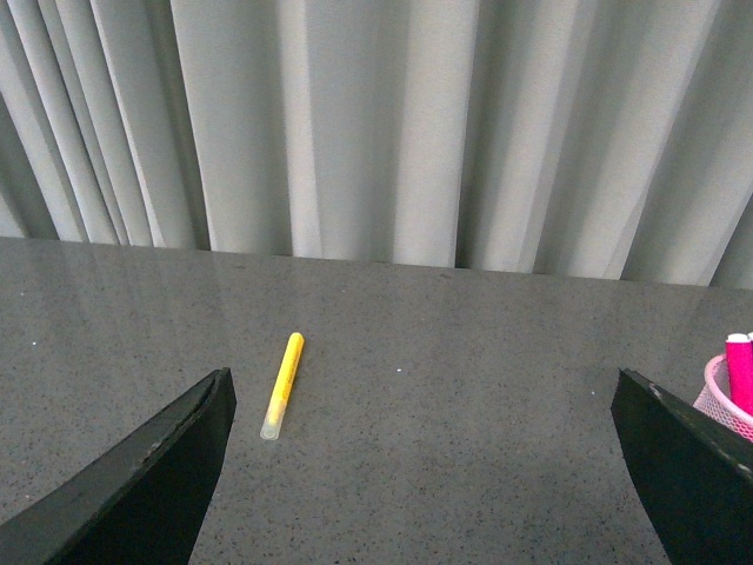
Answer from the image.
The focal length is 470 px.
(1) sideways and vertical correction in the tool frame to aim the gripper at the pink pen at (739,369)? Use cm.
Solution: Right: 27.0 centimetres / down: 16.2 centimetres
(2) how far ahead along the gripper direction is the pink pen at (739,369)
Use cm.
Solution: 20.1 centimetres
